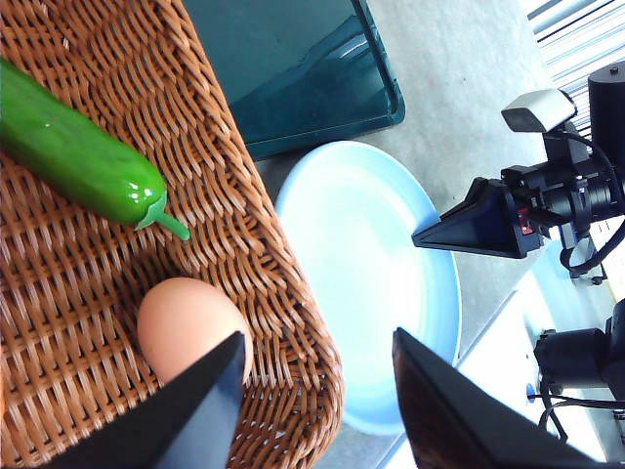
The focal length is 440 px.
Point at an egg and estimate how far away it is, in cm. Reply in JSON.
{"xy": [186, 318], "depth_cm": 19.4}
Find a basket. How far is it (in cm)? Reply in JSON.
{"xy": [127, 63], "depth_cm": 21.6}
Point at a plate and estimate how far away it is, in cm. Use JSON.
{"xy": [350, 205], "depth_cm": 35.4}
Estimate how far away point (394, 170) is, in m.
0.378
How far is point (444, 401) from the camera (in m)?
0.086
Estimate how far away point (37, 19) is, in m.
0.220
